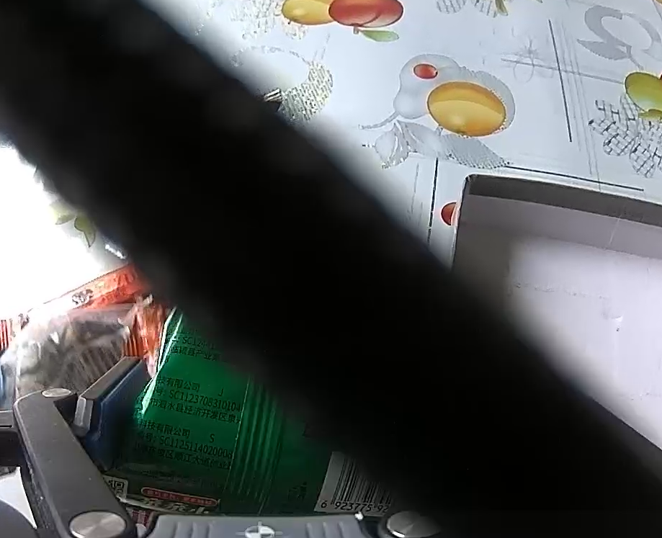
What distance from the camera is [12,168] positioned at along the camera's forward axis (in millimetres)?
336

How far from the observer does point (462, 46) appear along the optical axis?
0.381 metres

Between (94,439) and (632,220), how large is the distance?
27.5 centimetres

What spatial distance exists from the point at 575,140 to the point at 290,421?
12.04 inches

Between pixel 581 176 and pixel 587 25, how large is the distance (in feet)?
0.602

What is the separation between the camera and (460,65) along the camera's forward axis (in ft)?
1.212

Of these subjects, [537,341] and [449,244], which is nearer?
[537,341]

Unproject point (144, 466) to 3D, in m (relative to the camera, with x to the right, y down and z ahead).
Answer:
(-0.038, 0.043, 0.104)

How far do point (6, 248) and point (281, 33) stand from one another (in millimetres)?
264

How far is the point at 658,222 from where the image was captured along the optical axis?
0.849 feet

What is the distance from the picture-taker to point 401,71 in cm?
36.7

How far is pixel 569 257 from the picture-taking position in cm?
27.8

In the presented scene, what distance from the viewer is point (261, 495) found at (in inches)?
4.13

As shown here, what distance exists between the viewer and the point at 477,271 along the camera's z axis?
274 millimetres

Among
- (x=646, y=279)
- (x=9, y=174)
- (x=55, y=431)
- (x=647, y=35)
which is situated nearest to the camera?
(x=55, y=431)

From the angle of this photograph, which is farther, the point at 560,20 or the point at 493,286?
the point at 560,20

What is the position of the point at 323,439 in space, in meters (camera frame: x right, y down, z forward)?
(-0.001, 0.035, 0.105)

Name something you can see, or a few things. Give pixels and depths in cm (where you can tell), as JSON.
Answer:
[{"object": "green bag", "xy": [219, 429], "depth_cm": 10.5}, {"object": "black cable", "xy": [176, 148]}, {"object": "white box", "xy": [644, 321], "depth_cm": 25.9}]
